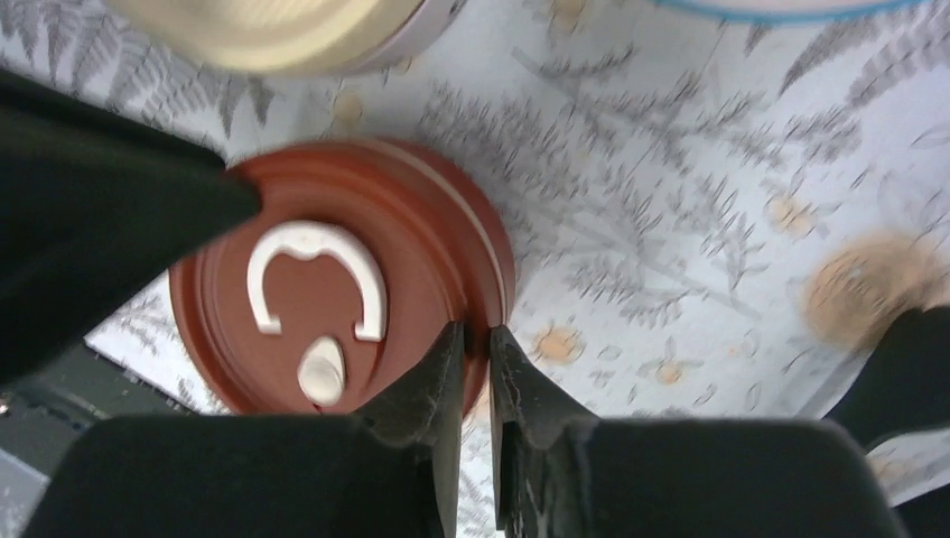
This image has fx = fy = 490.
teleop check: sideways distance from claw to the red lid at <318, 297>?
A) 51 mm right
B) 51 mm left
B
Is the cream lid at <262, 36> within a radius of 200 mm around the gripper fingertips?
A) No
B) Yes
B
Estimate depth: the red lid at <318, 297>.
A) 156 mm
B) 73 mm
A
